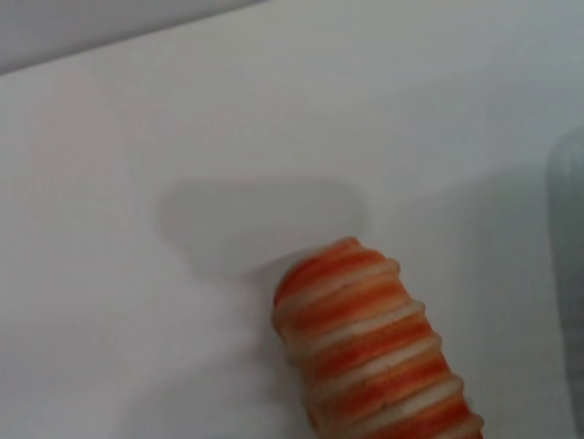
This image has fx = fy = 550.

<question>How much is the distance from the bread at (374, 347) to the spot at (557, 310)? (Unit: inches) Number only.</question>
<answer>4.1</answer>
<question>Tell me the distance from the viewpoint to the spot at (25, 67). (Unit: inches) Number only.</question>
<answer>12.7</answer>
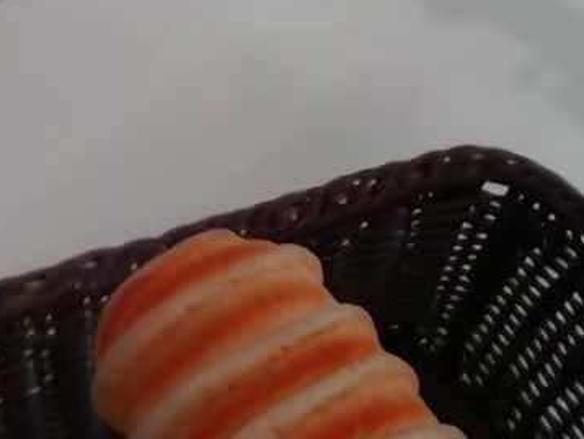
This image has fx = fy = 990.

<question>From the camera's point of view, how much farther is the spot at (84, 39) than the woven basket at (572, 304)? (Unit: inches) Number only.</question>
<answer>6.0</answer>
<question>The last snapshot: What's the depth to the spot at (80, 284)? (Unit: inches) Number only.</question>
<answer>12.9</answer>
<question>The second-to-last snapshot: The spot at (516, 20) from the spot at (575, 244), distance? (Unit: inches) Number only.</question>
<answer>5.4</answer>
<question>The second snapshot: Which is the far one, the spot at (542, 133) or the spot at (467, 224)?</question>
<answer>spot at (542, 133)</answer>
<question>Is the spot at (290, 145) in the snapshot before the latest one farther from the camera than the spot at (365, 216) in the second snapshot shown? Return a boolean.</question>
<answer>false</answer>
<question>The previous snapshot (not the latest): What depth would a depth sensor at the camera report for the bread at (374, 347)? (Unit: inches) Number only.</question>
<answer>8.4</answer>
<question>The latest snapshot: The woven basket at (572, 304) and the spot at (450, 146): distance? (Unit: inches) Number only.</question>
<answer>6.4</answer>
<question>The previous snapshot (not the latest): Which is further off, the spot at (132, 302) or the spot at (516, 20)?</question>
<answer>spot at (516, 20)</answer>
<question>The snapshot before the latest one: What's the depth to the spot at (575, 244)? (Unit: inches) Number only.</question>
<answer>10.7</answer>
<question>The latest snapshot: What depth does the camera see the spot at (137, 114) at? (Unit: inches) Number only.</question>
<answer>19.7</answer>
